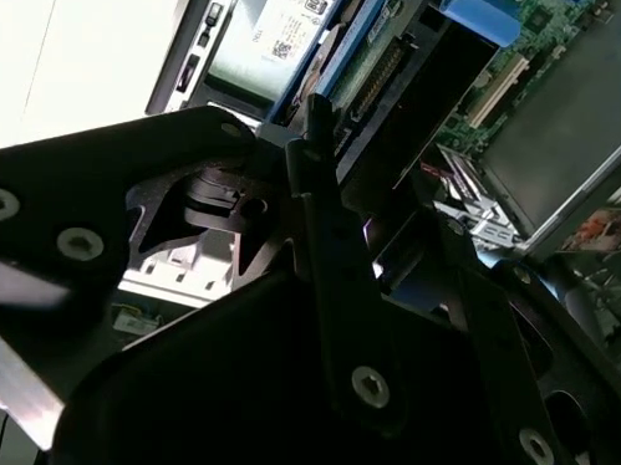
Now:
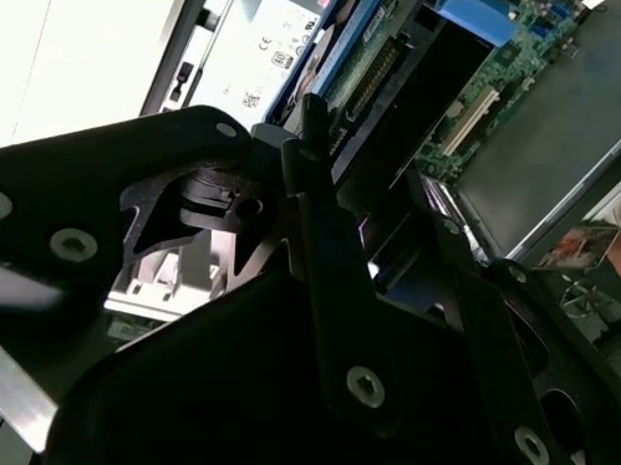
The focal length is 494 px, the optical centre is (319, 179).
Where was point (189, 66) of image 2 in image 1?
[219, 8]
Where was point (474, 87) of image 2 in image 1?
[503, 55]
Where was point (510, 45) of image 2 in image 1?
[542, 10]
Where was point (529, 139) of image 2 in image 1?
[560, 109]
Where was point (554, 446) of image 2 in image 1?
on the gripper
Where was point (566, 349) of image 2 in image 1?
on the gripper
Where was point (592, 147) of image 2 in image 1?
out of view
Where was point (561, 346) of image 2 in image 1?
on the gripper
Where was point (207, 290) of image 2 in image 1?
[227, 261]
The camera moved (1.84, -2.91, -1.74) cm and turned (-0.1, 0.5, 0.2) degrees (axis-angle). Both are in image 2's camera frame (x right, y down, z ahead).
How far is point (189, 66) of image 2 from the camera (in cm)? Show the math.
Match in image 1: (219, 8)
Lens distortion: small
Corrected for the turn = (219, 8) rotated by (0.1, -0.5, -0.2) degrees = (214, 7)
Shift in y = 7 − 66 = -59 px
Pixels from centre = 7 − 179 = -172 px
Depth = (focal length × move down − pixels from centre × move ahead) ÷ shift = (494 × (-2.91) − (-172) × (-1.74)) ÷ (-59) = (-1437.54 − 299.28) ÷ (-59) = -1736.82 ÷ (-59) = 29.4 cm
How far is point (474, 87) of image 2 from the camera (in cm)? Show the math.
Match in image 1: (503, 55)
Lens distortion: small
Corrected for the turn = (503, 55) rotated by (0.1, -0.5, -0.2) degrees = (498, 54)
Shift in y = 54 − 87 = -33 px
Pixels from centre = 54 − 179 = -125 px
Depth = (focal length × move down − pixels from centre × move ahead) ÷ shift = (494 × (-2.91) − (-125) × (-1.74)) ÷ (-33) = (-1437.54 − 217.5) ÷ (-33) = -1655.04 ÷ (-33) = 50.2 cm
